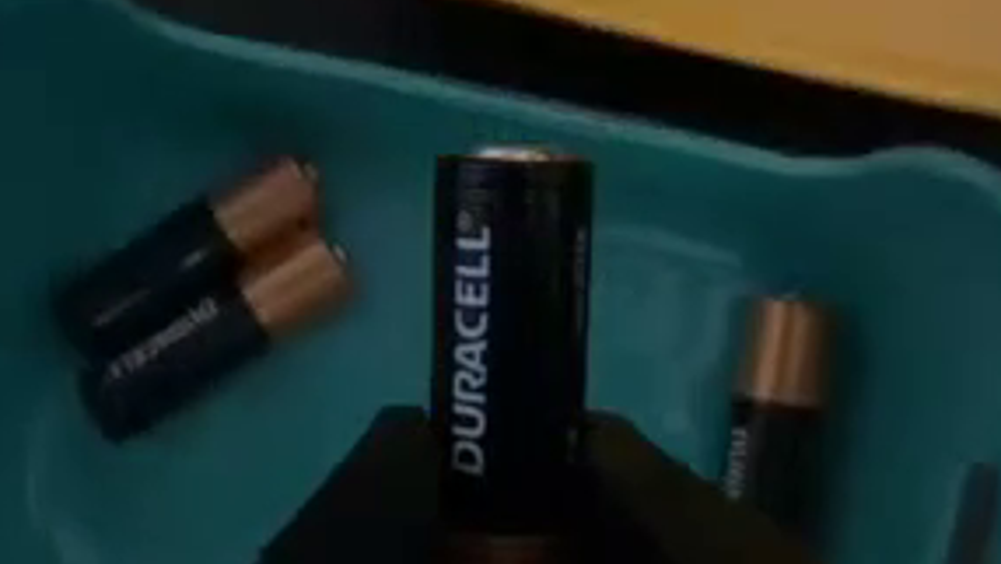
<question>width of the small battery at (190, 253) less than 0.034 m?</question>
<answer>Yes.</answer>
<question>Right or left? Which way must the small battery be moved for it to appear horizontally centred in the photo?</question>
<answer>Right.</answer>
